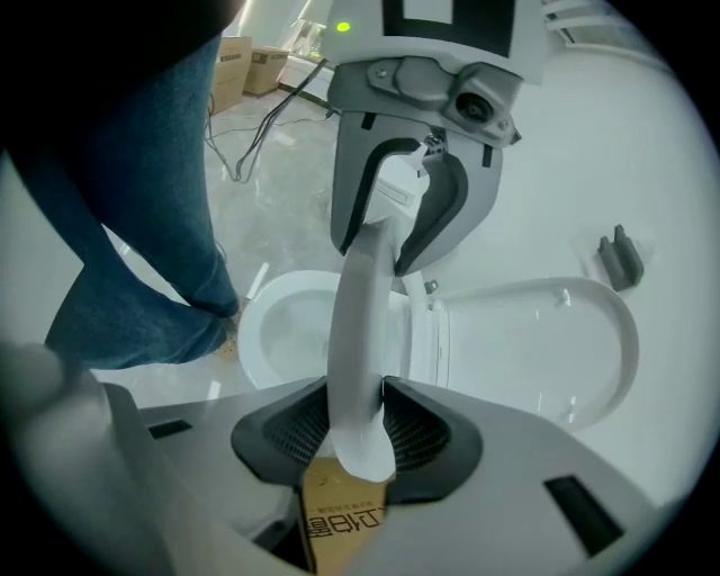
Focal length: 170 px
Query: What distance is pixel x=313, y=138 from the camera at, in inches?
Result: Around 44.5 inches.
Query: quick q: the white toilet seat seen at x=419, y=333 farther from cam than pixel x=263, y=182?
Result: No.
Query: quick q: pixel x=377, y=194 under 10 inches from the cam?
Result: No.
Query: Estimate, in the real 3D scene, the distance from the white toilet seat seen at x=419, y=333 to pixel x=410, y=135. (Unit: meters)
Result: Around 0.480 meters.
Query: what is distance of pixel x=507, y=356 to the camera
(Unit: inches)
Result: Around 13.0 inches.
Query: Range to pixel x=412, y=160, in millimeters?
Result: Around 856 millimeters.
